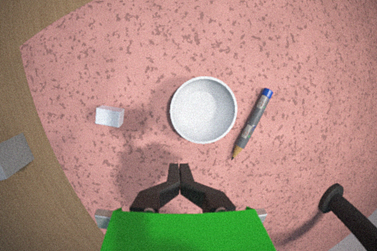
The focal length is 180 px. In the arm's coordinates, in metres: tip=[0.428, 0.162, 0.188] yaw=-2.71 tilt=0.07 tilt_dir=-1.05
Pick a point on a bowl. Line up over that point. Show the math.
Bowl: at (203, 110)
Where the gripper would land: (173, 122)
Error right in the picture ≈ 0.044 m
Error up in the picture ≈ 0.021 m
Picture right, in the arm's axes = (cos(yaw), sin(yaw)) = (cos(-2.71), sin(-2.71)) = (-0.908, -0.418)
Picture up, in the arm's axes = (-sin(yaw), cos(yaw)) = (0.418, -0.908)
Move = error right × picture right + error up × picture up = 0.044 × (-0.908, -0.418) + 0.021 × (0.418, -0.908) = (-0.031, -0.037) m
Goal = tip + move = (0.428, 0.162) + (-0.031, -0.037) = (0.397, 0.125) m
Distance to move = √((-0.031)² + (-0.037)²) = 0.048 m
Already lined up (within 0.02 m)? 0.048 ≥ 0.02, so no
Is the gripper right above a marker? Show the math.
Marker: at (253, 121)
Where the gripper would land: (173, 122)
Error right in the picture ≈ 0.123 m
Error up in the picture ≈ 0.009 m
Picture right, in the arm's axes = (cos(yaw), sin(yaw)) = (cos(-2.71), sin(-2.71)) = (-0.908, -0.418)
Picture up, in the arm's axes = (-sin(yaw), cos(yaw)) = (0.418, -0.908)
Move = error right × picture right + error up × picture up = 0.123 × (-0.908, -0.418) + 0.009 × (0.418, -0.908) = (-0.108, -0.060) m
Goal = tip + move = (0.428, 0.162) + (-0.108, -0.060) = (0.320, 0.102) m
Distance to move = √((-0.108)² + (-0.060)²) = 0.124 m
Lined up (within 0.02 m)? 0.124 ≥ 0.02, so no
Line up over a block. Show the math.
Block: at (109, 116)
Where the gripper would land: (173, 122)
Error right in the picture ≈ -0.092 m
Error up in the picture ≈ 0.013 m
Picture right, in the arm's axes = (cos(yaw), sin(yaw)) = (cos(-2.71), sin(-2.71)) = (-0.908, -0.418)
Picture up, in the arm's axes = (-sin(yaw), cos(yaw)) = (0.418, -0.908)
Move = error right × picture right + error up × picture up = -0.092 × (-0.908, -0.418) + 0.013 × (0.418, -0.908) = (0.089, 0.027) m
Goal = tip + move = (0.428, 0.162) + (0.089, 0.027) = (0.517, 0.189) m
Distance to move = √(0.089² + 0.027²) = 0.093 m
Already lined up (within 0.02 m)? 0.093 ≥ 0.02, so no
